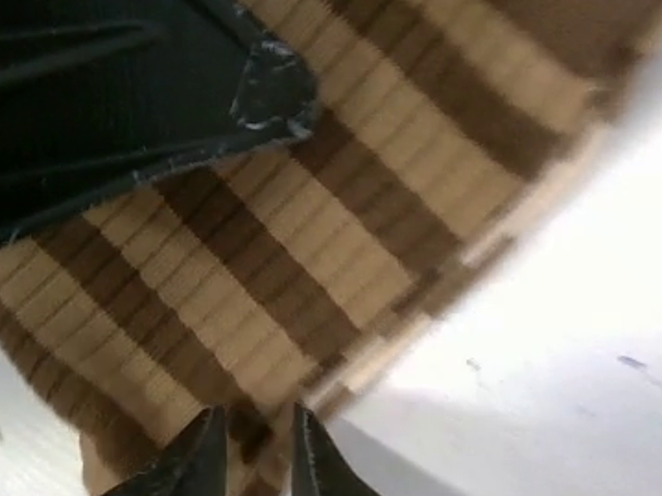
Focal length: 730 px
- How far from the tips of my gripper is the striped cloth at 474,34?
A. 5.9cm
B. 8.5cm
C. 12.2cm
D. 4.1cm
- B
